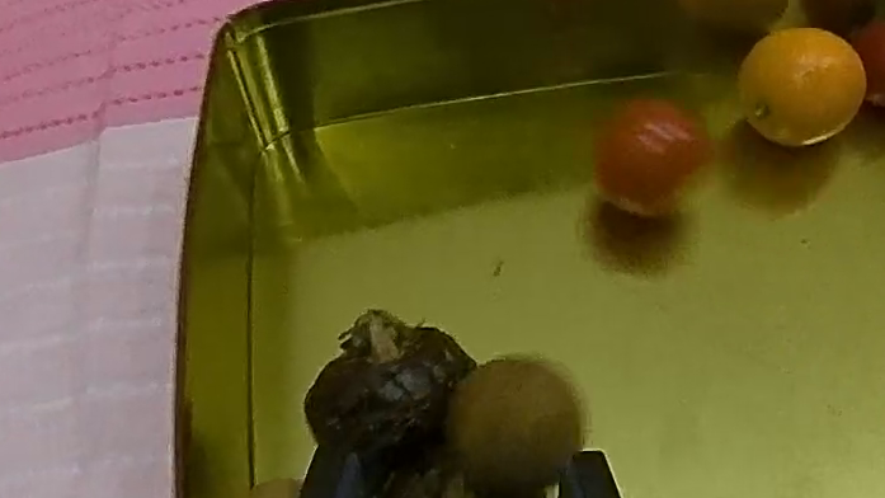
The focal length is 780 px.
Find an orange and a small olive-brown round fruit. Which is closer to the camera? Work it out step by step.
Orange: pixel (800, 81), depth ≈ 19.7 cm
Small olive-brown round fruit: pixel (517, 419), depth ≈ 13.1 cm
Depths: 13.1 < 19.7
Closer to the camera: small olive-brown round fruit
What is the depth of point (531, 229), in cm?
20.7
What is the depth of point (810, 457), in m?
0.164
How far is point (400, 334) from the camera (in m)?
0.153
